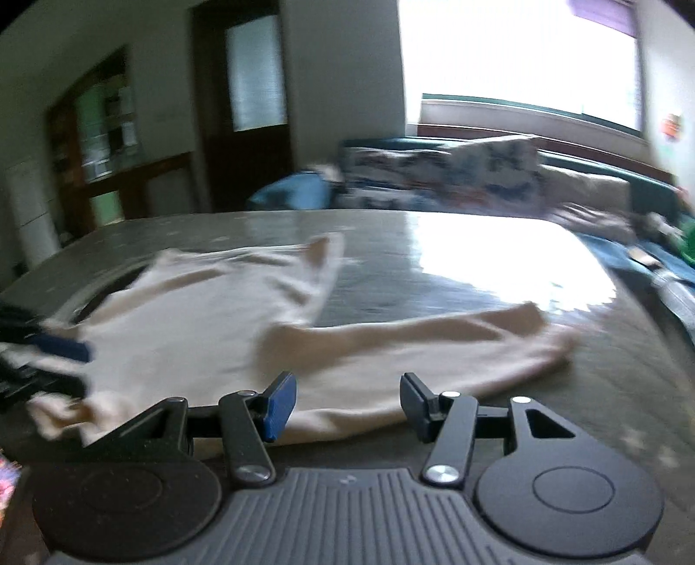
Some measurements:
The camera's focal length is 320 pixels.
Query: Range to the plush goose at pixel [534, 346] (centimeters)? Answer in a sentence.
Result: I don't see the plush goose anywhere in the frame.
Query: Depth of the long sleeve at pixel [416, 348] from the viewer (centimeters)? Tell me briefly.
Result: About 24.6 centimetres.
